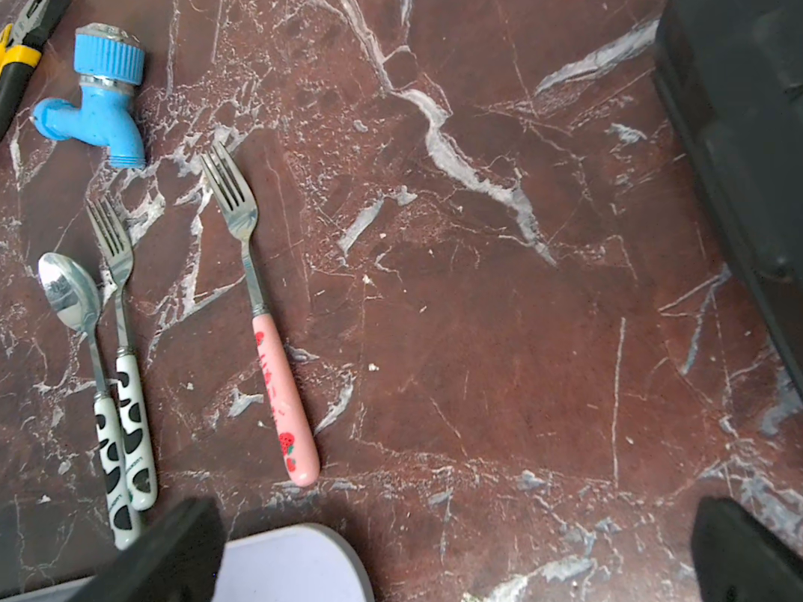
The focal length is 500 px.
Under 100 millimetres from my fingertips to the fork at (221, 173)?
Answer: no
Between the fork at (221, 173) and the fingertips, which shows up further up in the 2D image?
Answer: the fork at (221, 173)
